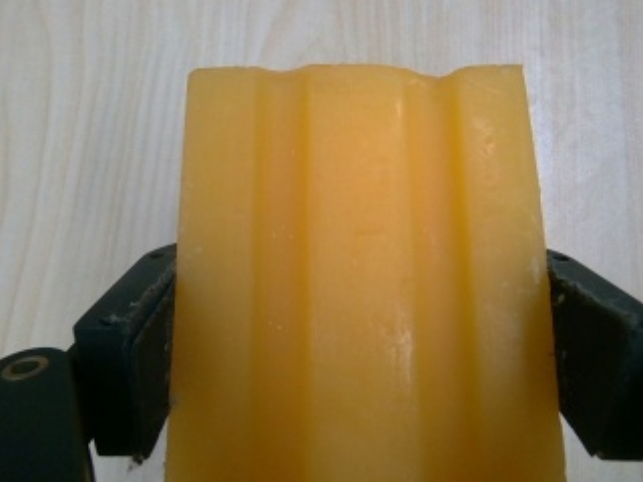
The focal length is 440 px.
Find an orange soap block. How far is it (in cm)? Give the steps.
Location: (362, 356)
Edges: (177, 274), (545, 274)
Size in pixels = 545 - 177 = 368 px
True size ~ 6.5 cm
Distance from the camera = focal length * true size / size in pixels = 440 * 6.5 / 368 = 7.8 cm
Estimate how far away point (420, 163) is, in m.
0.078
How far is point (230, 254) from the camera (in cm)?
7.8
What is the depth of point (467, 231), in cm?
7.7
